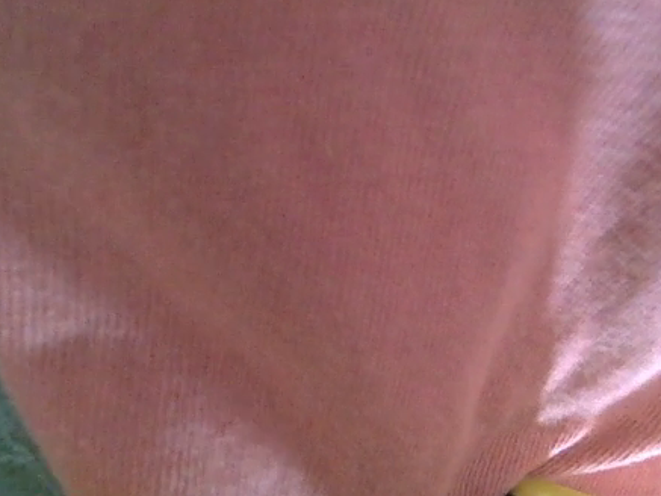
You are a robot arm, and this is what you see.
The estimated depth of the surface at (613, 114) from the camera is 0.081 meters.
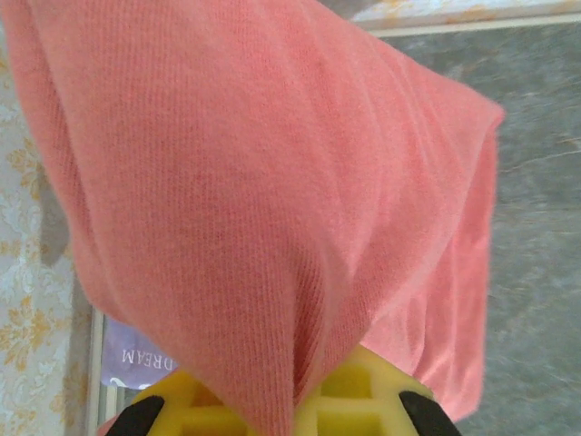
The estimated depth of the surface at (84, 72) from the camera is 0.061 meters.
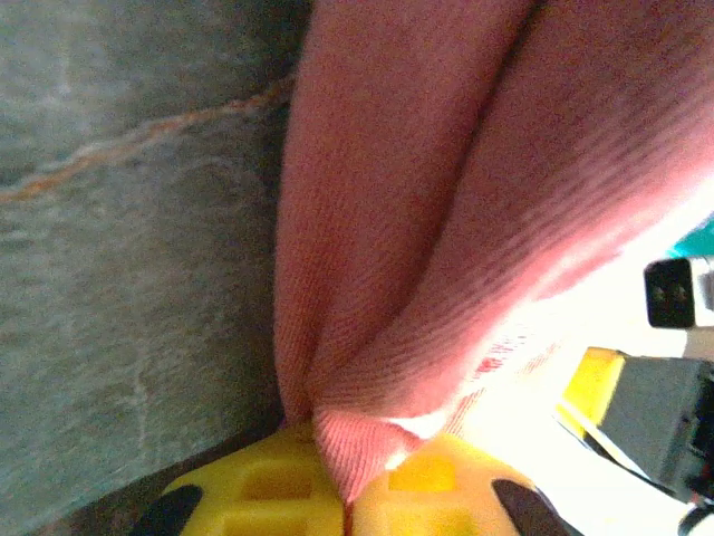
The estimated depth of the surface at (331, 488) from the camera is 0.061 meters.
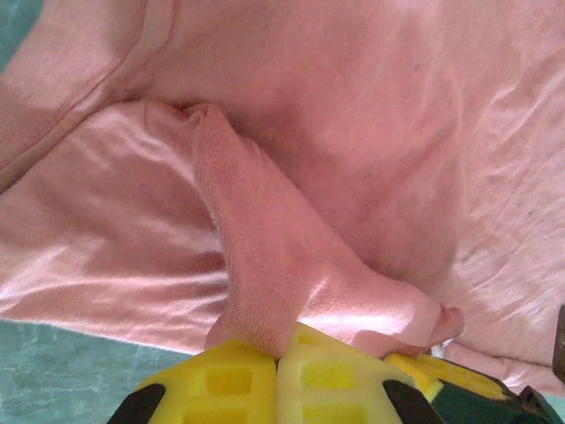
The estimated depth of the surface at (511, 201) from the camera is 0.244 meters.
